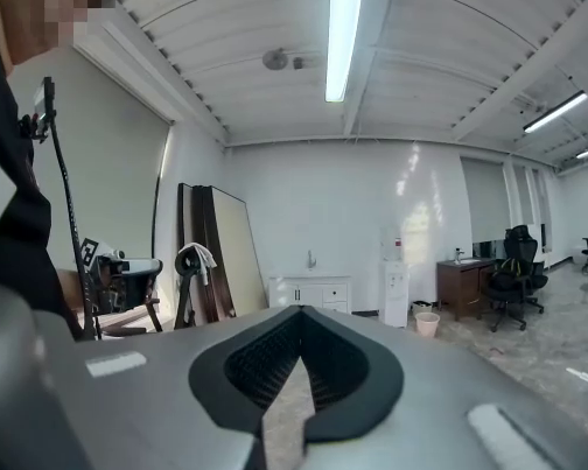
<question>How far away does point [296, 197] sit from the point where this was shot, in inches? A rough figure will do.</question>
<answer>Its depth is about 104 inches.</answer>
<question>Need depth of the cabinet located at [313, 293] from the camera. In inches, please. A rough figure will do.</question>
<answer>The depth is 84 inches.</answer>
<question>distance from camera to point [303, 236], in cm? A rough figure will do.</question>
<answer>It's roughly 262 centimetres from the lens.</answer>
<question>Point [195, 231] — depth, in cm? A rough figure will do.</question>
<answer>184 centimetres.</answer>
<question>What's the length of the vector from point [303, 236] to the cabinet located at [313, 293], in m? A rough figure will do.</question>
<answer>approx 0.87 metres</answer>
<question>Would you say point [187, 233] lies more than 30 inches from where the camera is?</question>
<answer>Yes</answer>
